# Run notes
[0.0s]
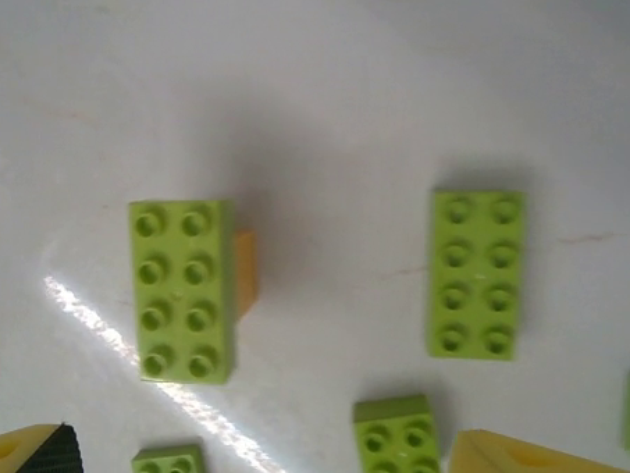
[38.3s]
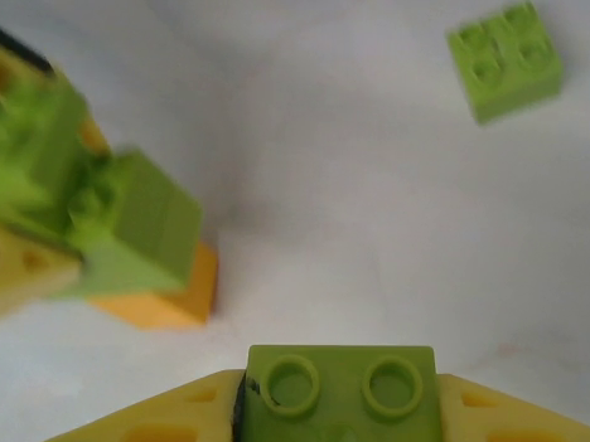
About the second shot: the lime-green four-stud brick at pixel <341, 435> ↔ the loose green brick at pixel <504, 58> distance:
144 mm
